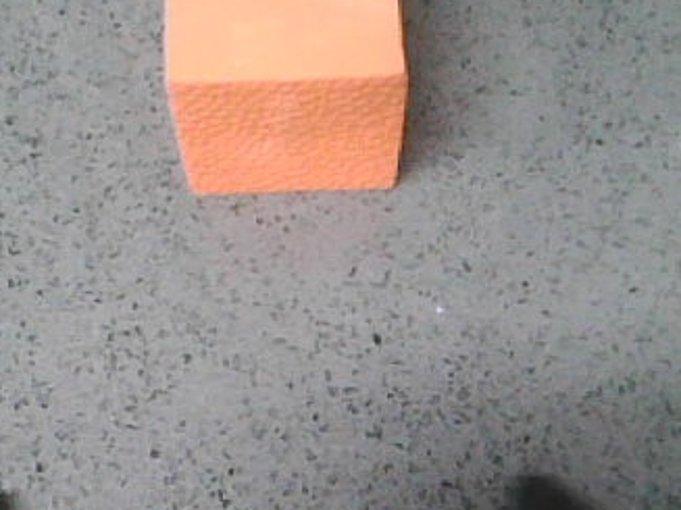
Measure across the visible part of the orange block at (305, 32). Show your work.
Actual size ≈ 5.7 cm
Endpoints: (167, 38), (400, 28)
Size in pixels = sqrt((400 - 167)^2 + (38 - 28)^2) = 233 px
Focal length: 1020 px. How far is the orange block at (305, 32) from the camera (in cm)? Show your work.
Depth = focal length * actual size / size in pixels = 1020 * 5.7 / 233 = 25.0 cm
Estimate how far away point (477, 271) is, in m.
0.289
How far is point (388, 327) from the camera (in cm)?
28.3
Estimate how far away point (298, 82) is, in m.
0.247
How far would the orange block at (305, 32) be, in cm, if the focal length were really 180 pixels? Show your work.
Depth = focal length * actual size / size in pixels = 180 * 5.7 / 233 = 4.4 cm
